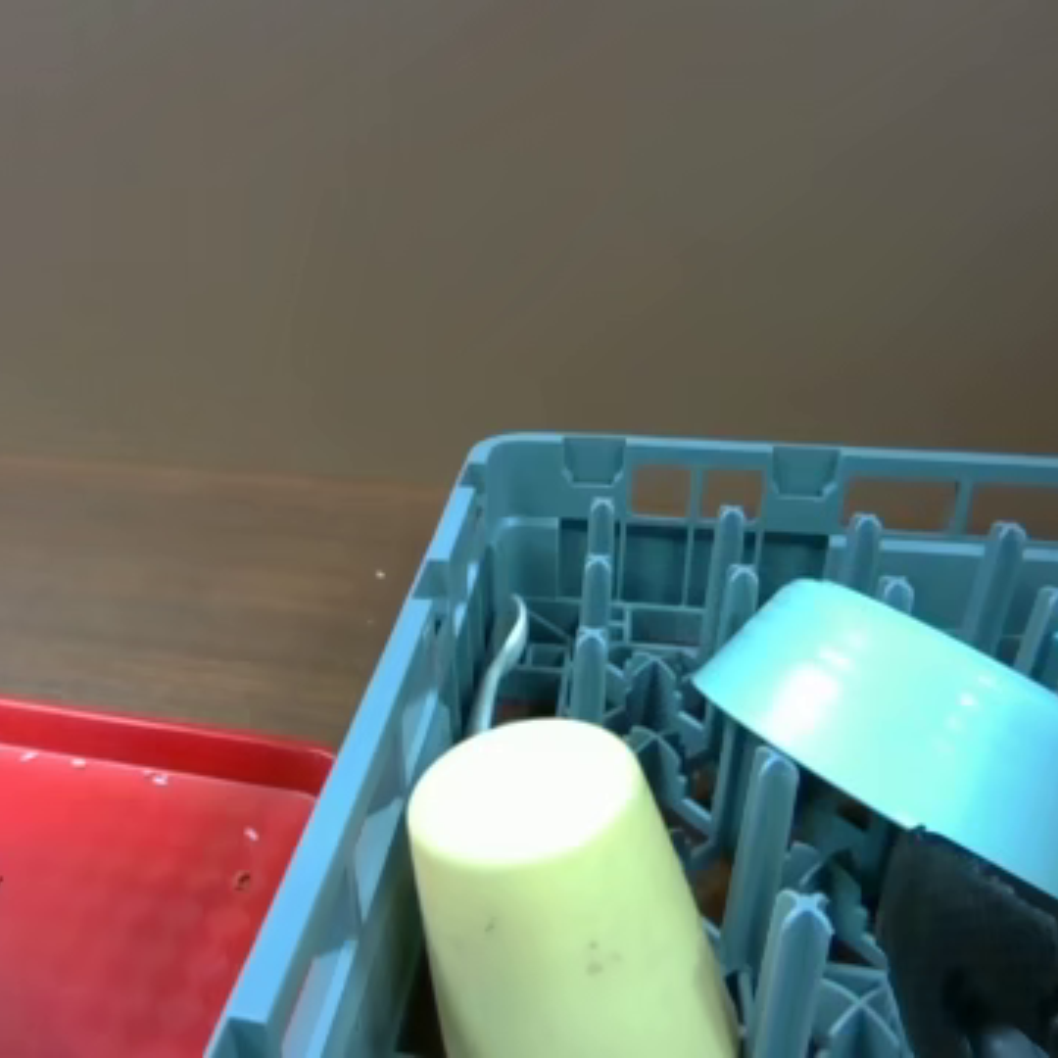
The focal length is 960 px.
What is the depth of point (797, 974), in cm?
21.2
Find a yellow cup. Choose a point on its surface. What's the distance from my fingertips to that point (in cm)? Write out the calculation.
Where the fingertips would meet: pixel (427, 875), depth ≈ 9.5 cm
Yellow cup: pixel (565, 936), depth ≈ 20.5 cm
Forward = object depth - fingertip depth = 20.5 - 9.5 = 11.0 cm
Right of the fingertips ≈ 3.0 cm
Down from the fingertips ≈ 5.4 cm
Total distance = sqrt(forward^2 + right^2 + down^2) = sqrt(11.0^2 + 3.0^2 + 5.4^2) = 12.6 cm
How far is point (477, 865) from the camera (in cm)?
20.8
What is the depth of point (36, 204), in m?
0.653
